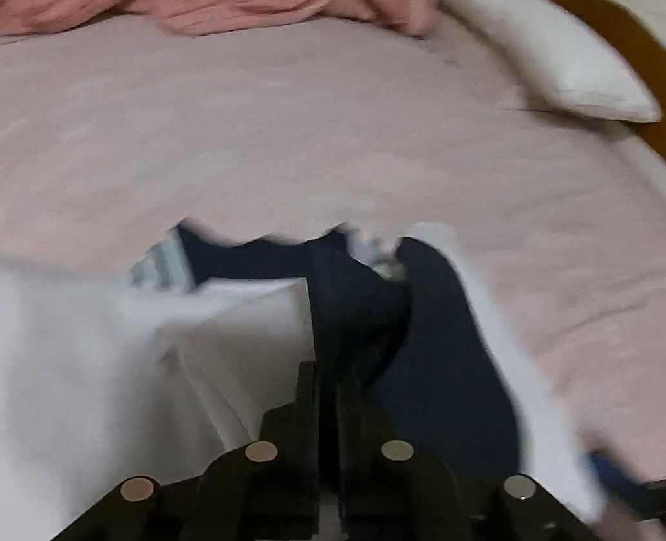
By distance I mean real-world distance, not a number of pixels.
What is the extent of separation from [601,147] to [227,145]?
863 mm

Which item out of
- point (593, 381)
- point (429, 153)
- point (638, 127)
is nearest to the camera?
point (593, 381)

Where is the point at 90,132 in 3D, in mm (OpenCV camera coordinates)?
(-243, -140, 330)

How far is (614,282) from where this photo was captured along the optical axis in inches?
14.91

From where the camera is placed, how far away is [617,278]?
15.23 inches

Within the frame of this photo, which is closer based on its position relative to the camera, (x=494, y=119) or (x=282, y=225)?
(x=282, y=225)

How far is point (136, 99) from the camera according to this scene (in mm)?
388

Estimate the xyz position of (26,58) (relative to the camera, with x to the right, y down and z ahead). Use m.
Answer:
(-0.488, -0.343, 0.427)

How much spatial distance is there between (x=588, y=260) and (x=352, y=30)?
75.1cm

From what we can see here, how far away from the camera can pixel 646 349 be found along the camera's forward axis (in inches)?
12.39

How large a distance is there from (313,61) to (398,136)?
24.7 centimetres

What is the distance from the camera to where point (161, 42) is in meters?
0.539

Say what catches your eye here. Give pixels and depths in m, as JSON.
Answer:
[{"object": "pink bedspread", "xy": [190, 142], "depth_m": 0.352}]

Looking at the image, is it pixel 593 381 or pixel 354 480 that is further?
pixel 593 381

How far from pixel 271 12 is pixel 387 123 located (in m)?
0.470

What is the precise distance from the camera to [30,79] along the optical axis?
1.264 feet

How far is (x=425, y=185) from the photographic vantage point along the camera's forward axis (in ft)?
1.324

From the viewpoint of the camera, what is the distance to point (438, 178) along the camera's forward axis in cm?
42.2
